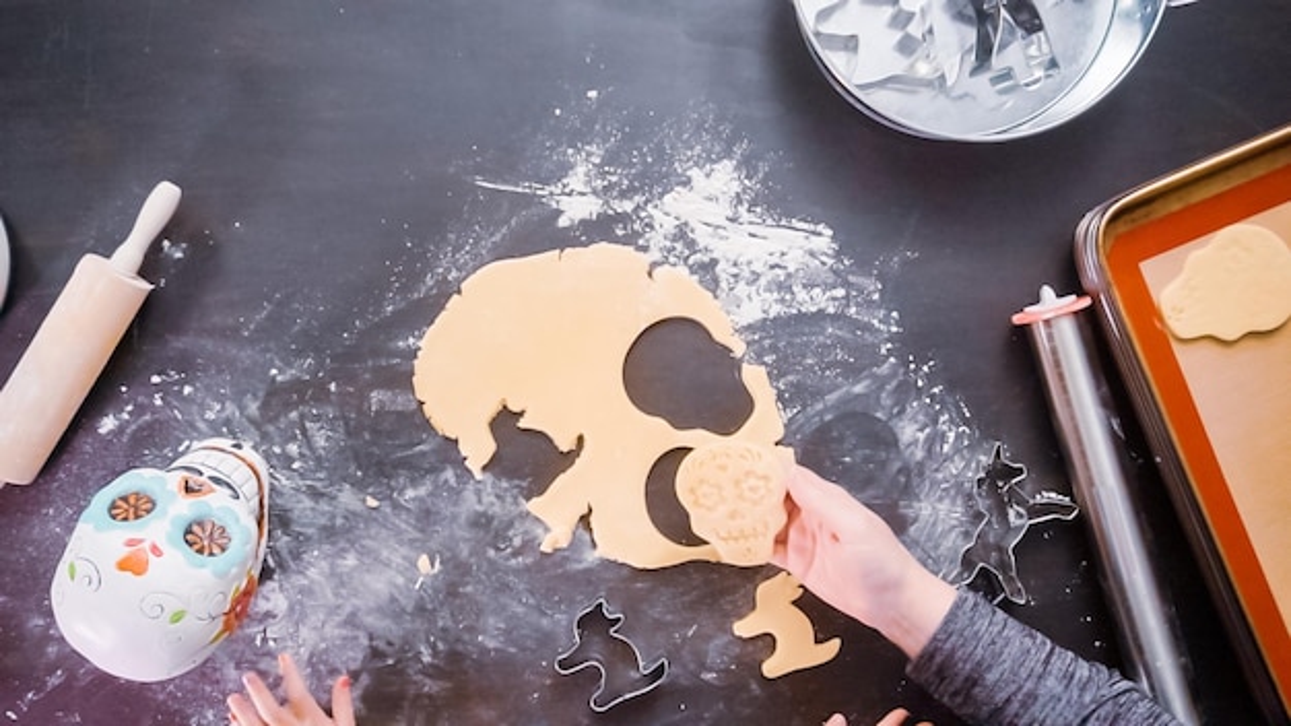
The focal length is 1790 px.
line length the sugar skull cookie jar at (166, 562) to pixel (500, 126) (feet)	1.4
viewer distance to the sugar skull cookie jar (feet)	4.0
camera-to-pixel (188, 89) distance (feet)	4.5
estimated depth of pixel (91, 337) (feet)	4.3
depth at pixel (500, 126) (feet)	4.5
